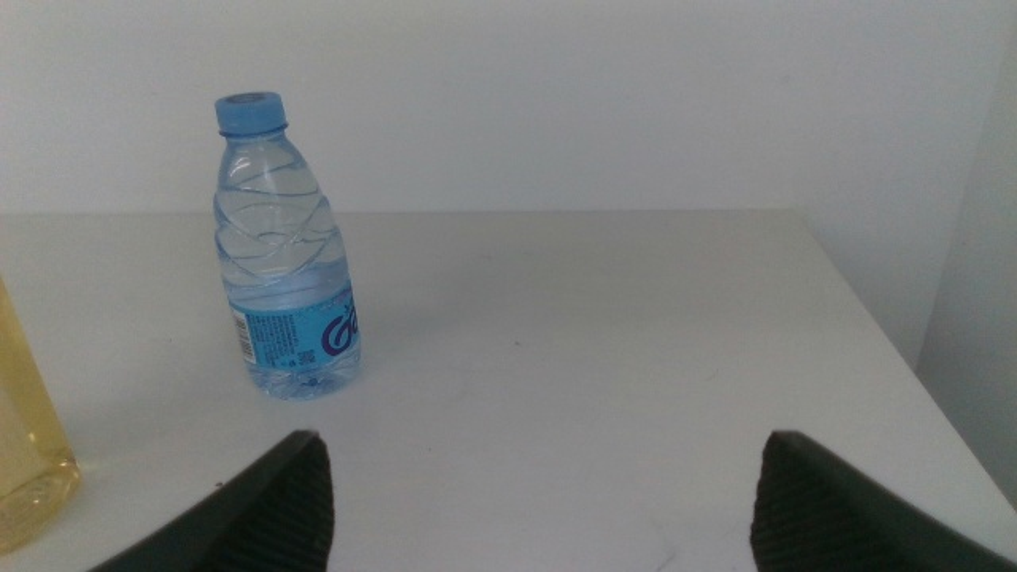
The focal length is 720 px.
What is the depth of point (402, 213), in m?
0.652
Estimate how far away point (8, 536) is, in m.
0.316
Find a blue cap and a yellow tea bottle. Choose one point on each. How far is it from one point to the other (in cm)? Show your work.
Blue cap: at (248, 112), depth ≈ 33.9 cm
Yellow tea bottle: at (40, 475), depth ≈ 32.8 cm
Gap in the image plane ≈ 19.1 cm
Depth gap = 33.9 − 32.8 = 1.1 cm
Straight-line distance = √(gap in the image plane² + depth gap²) = √(19.1² + 1.1²) = 19.1 cm
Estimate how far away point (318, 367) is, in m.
0.396
